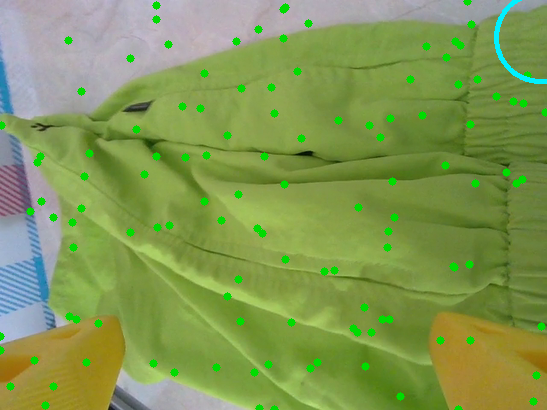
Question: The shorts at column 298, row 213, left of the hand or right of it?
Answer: right

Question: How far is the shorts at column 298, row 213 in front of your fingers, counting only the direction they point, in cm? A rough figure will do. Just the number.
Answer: 9

